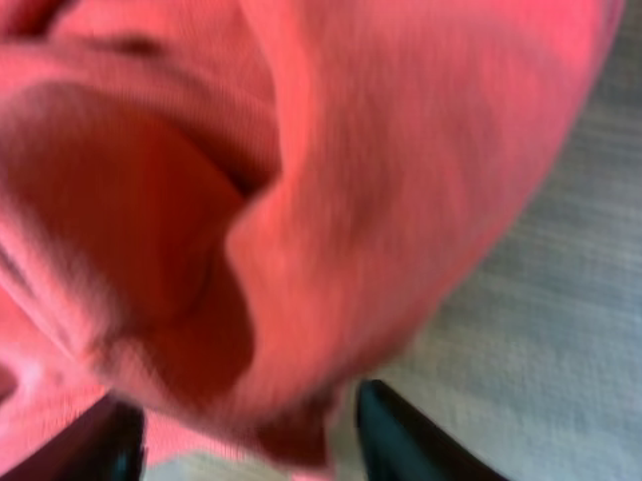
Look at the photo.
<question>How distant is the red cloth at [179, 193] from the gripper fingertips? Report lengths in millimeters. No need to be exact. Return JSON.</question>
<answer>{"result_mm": 50}</answer>
